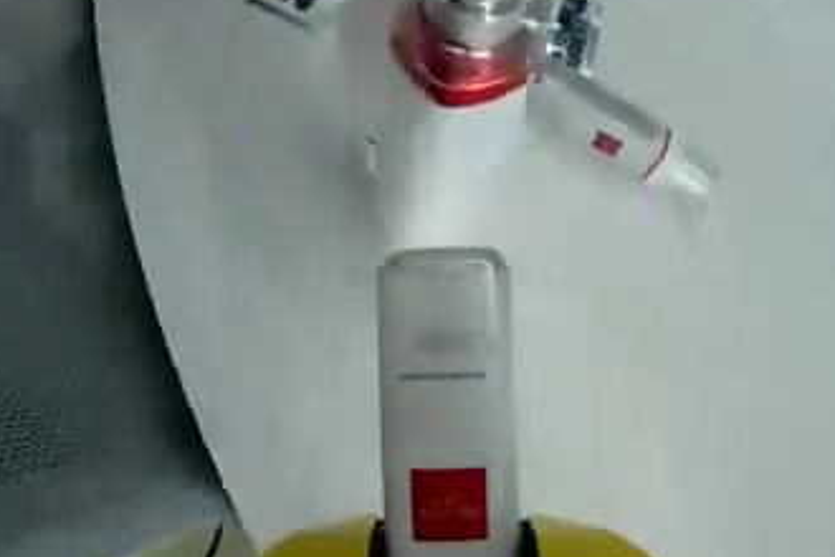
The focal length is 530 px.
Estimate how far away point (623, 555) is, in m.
0.084
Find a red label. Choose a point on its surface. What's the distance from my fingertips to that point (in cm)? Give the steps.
Where the fingertips would meet: pixel (503, 499), depth ≈ 12.8 cm
Red label: pixel (446, 494), depth ≈ 9.9 cm
Ahead = object depth - fingertip depth = 9.9 - 12.8 = -2.9 cm
Right of the fingertips ≈ -1.4 cm
Down from the fingertips ≈ -1.3 cm
Straight-line distance = √(ahead² + right² + down²) = √((-2.9)² + (-1.4)² + (-1.3)²) = 3.5 cm
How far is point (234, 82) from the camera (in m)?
0.271
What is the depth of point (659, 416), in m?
0.251
